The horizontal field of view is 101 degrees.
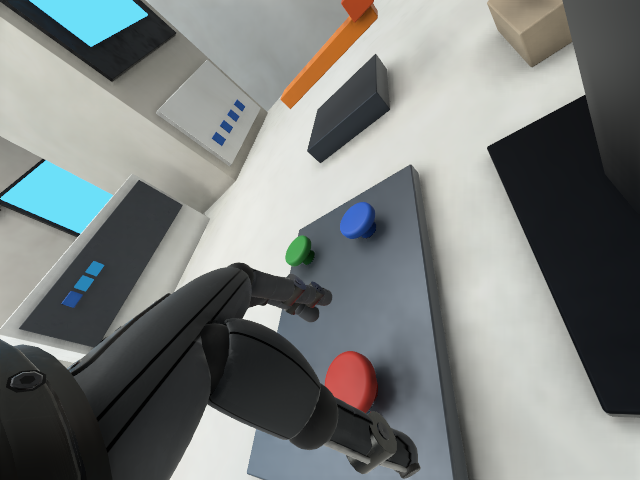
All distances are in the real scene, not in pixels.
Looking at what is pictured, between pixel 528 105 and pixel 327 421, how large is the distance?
31.6 centimetres

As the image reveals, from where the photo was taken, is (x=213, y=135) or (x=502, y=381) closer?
(x=502, y=381)

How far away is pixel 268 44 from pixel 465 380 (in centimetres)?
265.5

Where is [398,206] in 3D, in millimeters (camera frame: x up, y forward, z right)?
(36, 282, 84)

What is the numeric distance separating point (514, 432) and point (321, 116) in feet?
1.908

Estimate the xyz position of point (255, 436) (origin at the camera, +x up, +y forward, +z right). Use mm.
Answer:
(-197, 263, -65)

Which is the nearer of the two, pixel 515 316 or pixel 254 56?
pixel 515 316

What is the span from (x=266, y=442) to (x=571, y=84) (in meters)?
0.423

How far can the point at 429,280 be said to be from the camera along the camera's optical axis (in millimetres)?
215

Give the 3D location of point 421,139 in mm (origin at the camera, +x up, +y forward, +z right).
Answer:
(131, 342, 132)

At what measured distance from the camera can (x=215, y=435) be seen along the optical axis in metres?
0.342

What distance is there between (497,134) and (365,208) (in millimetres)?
146

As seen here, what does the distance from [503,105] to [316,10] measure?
229.7 cm

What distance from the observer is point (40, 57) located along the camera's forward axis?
83.7 cm

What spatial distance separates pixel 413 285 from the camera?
21.9 centimetres

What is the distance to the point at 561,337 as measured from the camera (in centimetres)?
15.2

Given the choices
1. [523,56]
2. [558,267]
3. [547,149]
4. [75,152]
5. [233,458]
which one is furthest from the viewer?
[75,152]

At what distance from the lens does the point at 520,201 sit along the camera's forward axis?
196mm

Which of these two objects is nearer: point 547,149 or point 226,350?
point 226,350

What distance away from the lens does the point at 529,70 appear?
0.883ft

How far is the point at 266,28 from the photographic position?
2.068 meters

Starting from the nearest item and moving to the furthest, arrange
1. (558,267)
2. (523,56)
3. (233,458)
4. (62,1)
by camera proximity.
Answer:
(558,267) < (523,56) < (233,458) < (62,1)

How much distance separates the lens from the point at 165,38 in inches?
45.37
